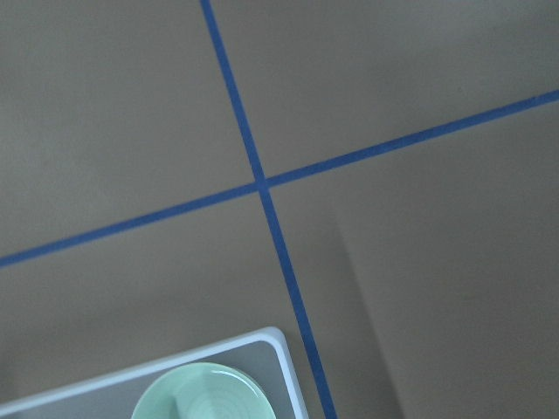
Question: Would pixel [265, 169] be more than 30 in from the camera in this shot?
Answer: No

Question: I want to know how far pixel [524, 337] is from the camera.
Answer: About 13.6 in.

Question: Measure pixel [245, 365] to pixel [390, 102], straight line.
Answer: They're about 10.8 in apart.

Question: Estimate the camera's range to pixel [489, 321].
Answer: Around 13.7 in.

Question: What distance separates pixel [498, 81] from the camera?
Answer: It's about 14.8 in away.

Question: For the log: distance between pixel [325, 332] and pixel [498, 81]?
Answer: Just about 11.0 in.

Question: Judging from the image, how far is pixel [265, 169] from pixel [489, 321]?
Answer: It's about 9.4 in.

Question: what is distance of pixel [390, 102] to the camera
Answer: Close to 15.1 in.

